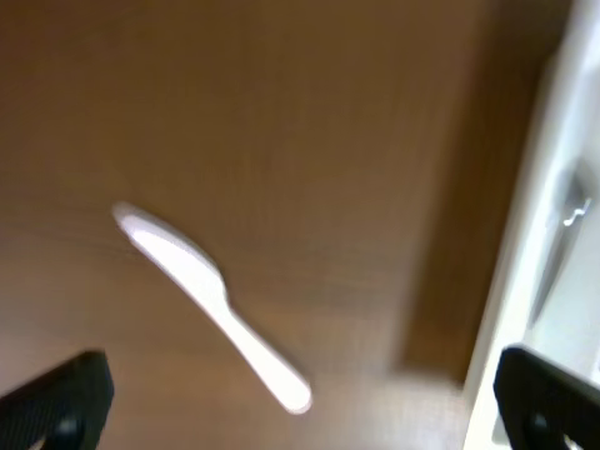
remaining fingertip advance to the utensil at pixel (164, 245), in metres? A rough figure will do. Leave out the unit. 0.18
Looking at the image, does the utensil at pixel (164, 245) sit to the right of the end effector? no
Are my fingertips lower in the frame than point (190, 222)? yes
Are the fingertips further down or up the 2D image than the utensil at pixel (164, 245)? down
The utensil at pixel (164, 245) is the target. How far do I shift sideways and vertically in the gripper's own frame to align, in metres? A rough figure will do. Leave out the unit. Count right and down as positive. [-0.10, 0.07]
